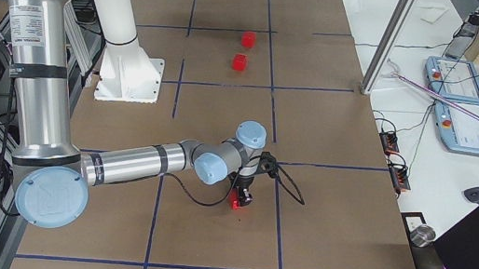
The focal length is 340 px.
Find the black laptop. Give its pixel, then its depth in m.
(475, 251), 0.857 m
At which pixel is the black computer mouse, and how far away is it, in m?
(478, 195), 1.258 m
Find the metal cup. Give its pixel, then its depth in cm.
(421, 235), 108.5 cm
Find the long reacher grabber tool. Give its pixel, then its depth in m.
(417, 85), 1.617 m
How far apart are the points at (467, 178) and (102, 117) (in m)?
1.434
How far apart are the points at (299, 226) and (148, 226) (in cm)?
47.9
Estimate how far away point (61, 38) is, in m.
0.587
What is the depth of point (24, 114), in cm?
59.1
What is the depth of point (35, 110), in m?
0.585
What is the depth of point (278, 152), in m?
1.266
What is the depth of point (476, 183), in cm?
130.7
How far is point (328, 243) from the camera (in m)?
1.061
